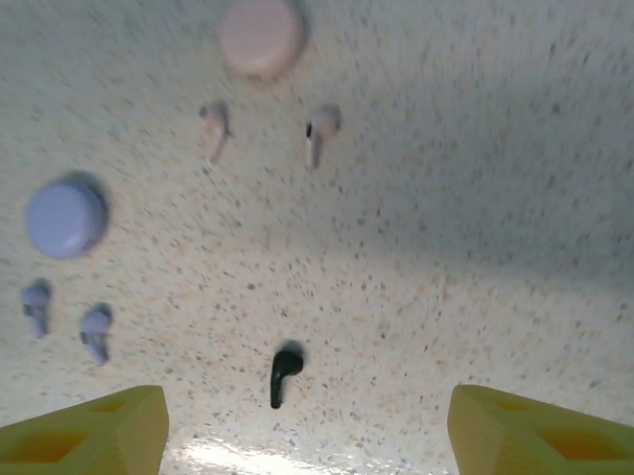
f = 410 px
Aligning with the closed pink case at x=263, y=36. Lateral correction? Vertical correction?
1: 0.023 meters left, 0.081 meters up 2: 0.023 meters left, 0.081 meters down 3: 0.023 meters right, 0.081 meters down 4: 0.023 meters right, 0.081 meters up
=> 1
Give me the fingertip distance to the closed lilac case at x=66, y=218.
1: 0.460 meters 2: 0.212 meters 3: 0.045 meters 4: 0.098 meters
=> 2
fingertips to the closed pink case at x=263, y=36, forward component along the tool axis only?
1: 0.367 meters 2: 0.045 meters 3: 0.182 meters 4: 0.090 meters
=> 3
